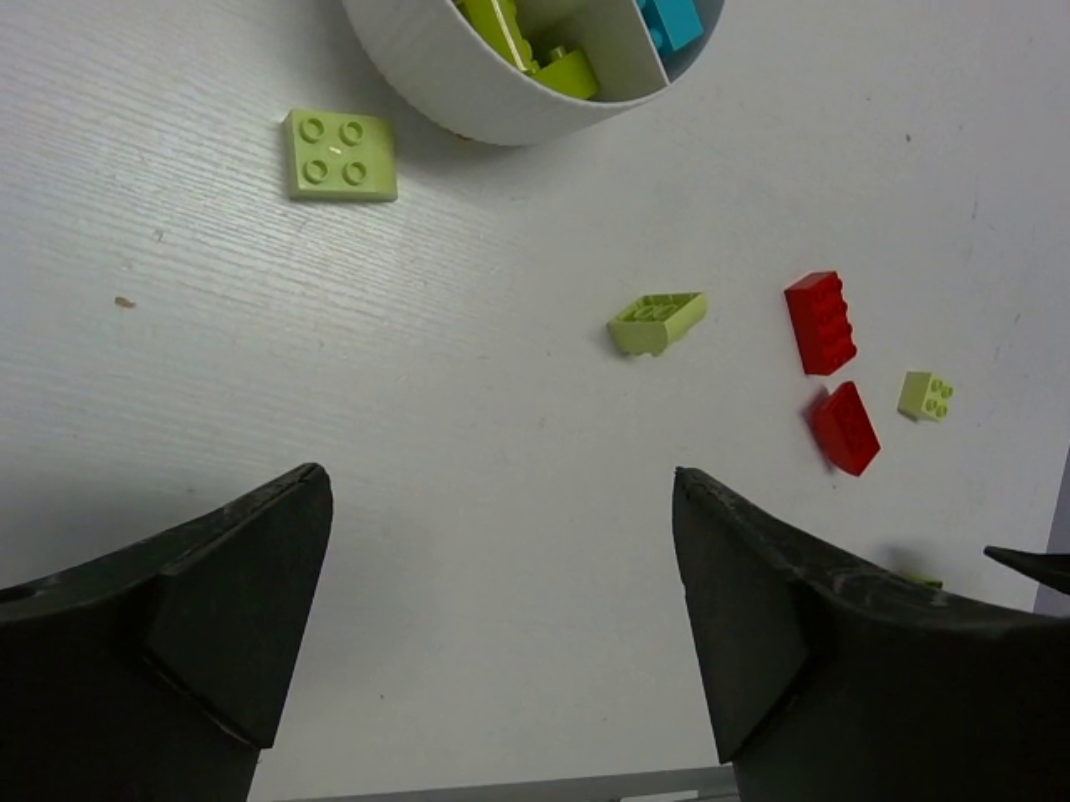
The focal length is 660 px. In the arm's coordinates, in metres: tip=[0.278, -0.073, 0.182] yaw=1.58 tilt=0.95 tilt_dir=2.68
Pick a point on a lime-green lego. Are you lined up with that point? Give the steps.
Lime-green lego: pixel (340, 154)
Where the gripper would land if it went straight down: (309, 421)
Error right in the image ≈ 0.009 m
Error up in the image ≈ 0.112 m
Image right, in the arm's axes = (cos(yaw), sin(yaw)) = (cos(1.58), sin(1.58)) = (-0.009, 1.000)
Image up, in the arm's axes = (-sin(yaw), cos(yaw)) = (-1.000, -0.009)
Move = error right · image right + error up · image up = 0.009 · (-0.009, 1.000) + 0.112 · (-1.000, -0.009) = (-0.112, 0.008) m
New position = tip + move = (0.278, -0.073) + (-0.112, 0.008) = (0.166, -0.065) m
Distance to move = √((-0.112)² + 0.008²) = 0.112 m
Lined up (within 0.02 m)? 0.112 ≥ 0.02, so no
